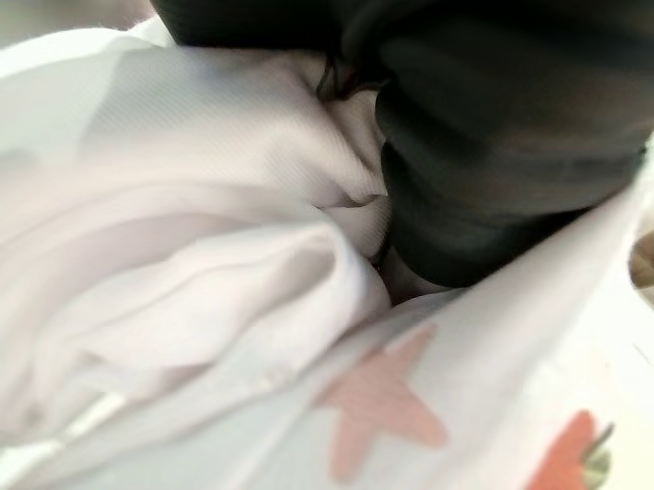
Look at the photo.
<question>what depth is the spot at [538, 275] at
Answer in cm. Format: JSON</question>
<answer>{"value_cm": 7.2}</answer>
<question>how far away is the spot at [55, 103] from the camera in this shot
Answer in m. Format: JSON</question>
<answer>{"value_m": 0.072}</answer>
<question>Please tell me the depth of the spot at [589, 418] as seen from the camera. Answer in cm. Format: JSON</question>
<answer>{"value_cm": 7.6}</answer>
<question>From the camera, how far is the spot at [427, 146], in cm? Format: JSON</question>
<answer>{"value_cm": 6.2}</answer>
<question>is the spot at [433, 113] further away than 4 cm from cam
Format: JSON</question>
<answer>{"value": true}</answer>
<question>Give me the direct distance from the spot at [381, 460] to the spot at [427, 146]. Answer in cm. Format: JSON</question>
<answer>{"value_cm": 6.5}</answer>
